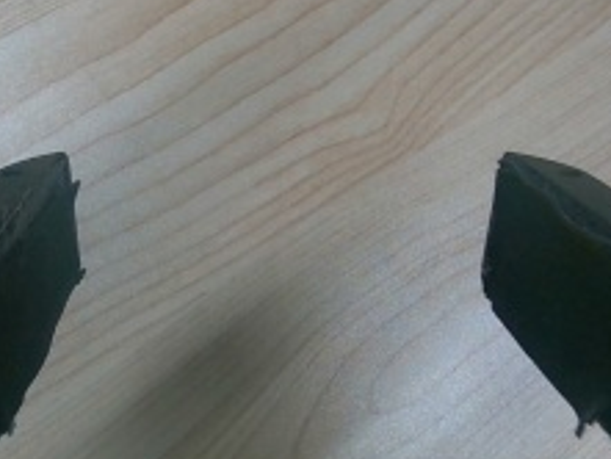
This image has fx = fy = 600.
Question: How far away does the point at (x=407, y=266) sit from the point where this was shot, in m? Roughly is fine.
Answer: Around 0.15 metres.

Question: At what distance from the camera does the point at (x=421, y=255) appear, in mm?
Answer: It's about 156 millimetres away.

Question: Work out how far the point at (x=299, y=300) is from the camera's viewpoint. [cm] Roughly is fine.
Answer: 15 centimetres or so.

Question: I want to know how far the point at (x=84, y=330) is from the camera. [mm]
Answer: Depth: 136 millimetres.

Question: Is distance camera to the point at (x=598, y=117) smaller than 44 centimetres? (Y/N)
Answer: Y

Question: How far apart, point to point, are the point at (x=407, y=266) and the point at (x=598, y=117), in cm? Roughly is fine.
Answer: About 7 centimetres apart.

